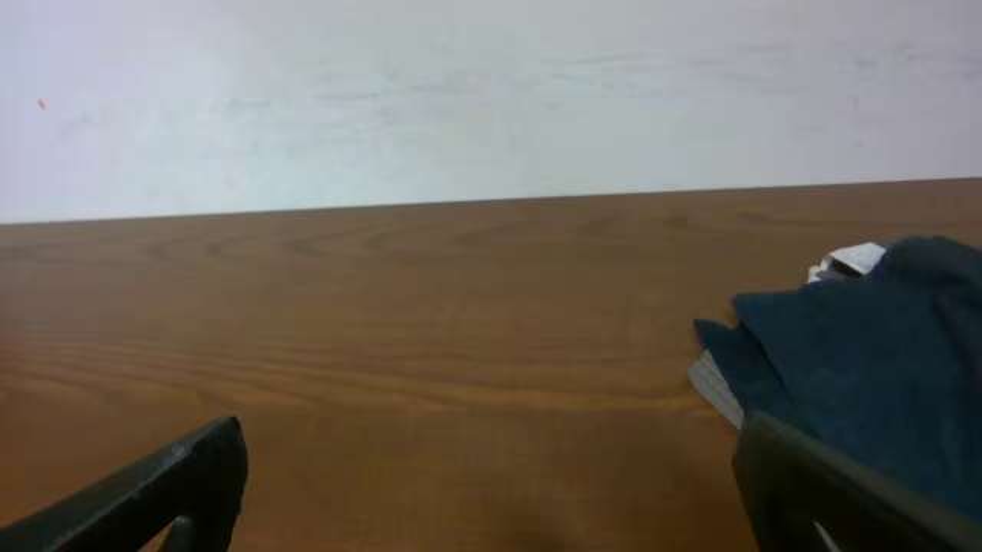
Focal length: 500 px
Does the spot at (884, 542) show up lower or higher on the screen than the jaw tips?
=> lower
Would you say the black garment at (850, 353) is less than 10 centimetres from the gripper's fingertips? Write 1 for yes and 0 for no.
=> 0
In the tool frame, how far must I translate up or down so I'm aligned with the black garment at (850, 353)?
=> down: 9.2 centimetres
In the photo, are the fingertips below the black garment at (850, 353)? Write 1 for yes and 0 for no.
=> 1
